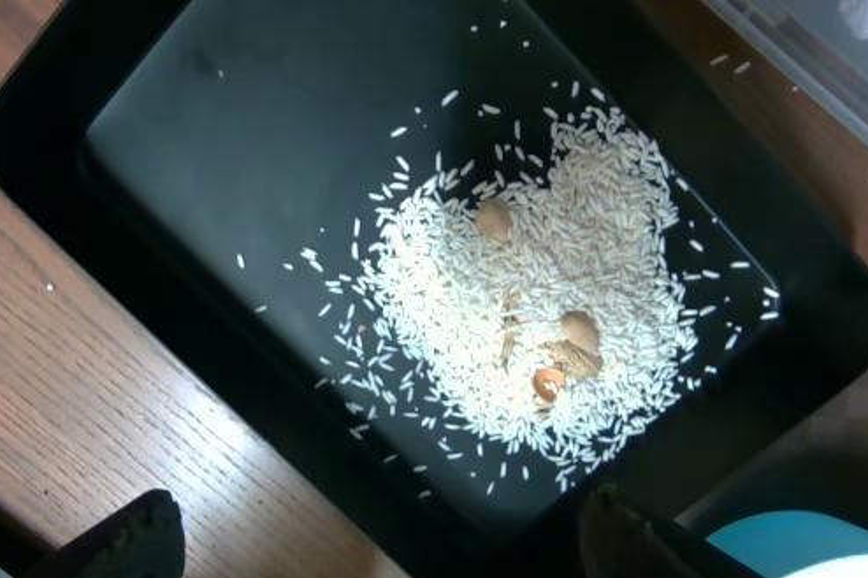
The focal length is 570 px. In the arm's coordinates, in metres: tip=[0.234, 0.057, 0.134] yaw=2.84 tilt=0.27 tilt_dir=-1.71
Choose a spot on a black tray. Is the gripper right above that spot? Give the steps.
Black tray: pixel (194, 166)
Spot straight below the gripper: (391, 335)
Gap right in the image ≈ -0.079 m
Gap up in the image ≈ 0.068 m
Image right, in the arm's axes = (cos(yaw), sin(yaw)) = (cos(2.84), sin(2.84)) = (-0.955, 0.297)
Image up, in the arm's axes = (-sin(yaw), cos(yaw)) = (-0.297, -0.955)
Move = gap right * image right + gap up * image up = -0.079 * (-0.955, 0.297) + 0.068 * (-0.297, -0.955) = (0.055, -0.088) m
Target = tip + move = (0.234, 0.057) + (0.055, -0.088) = (0.289, -0.031) m
Length of the move = sqrt(0.055^2 + (-0.088)^2) = 0.104 m
Lined up (within 0.02 m)? 0.104 >= 0.02, so no
